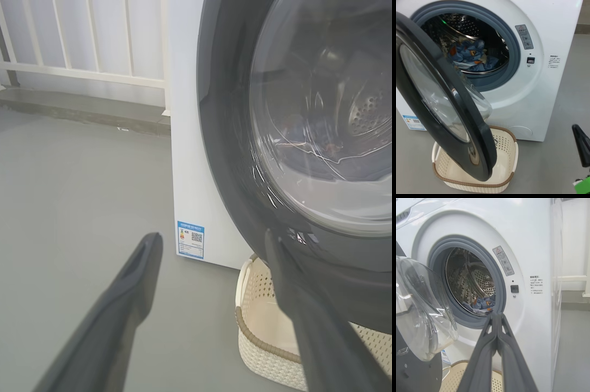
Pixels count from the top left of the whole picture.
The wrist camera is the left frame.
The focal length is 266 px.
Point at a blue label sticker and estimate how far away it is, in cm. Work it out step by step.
Pixel: (190, 239)
Opposite edges: (177, 240), (204, 240)
Size in pixels = 204 - 177 = 27 px
Real size: about 7.1 cm
Depth = focal length * real size / size in pixels = 266 * 7.1 / 27 = 69.9 cm
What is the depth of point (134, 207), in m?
0.906
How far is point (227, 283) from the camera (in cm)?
67.0
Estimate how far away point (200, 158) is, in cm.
52.8
